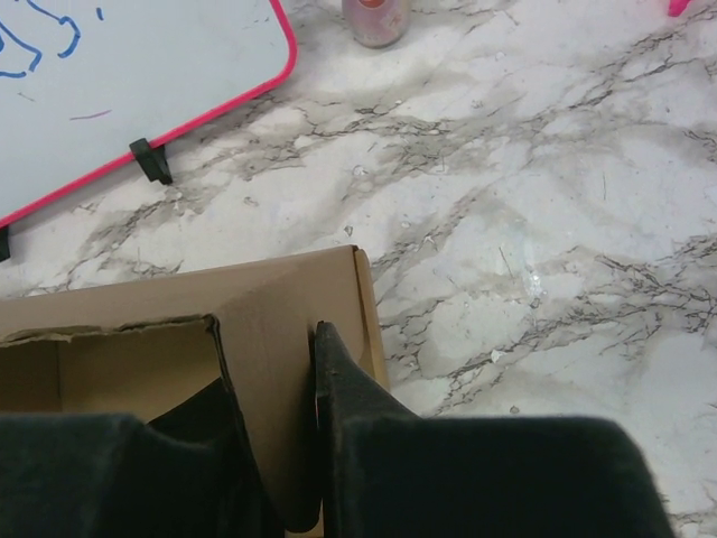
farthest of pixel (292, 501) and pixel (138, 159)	Pixel (138, 159)
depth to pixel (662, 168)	34 centimeters
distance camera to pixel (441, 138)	36 centimeters
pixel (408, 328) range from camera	34 centimeters
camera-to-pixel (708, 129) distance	34 centimeters
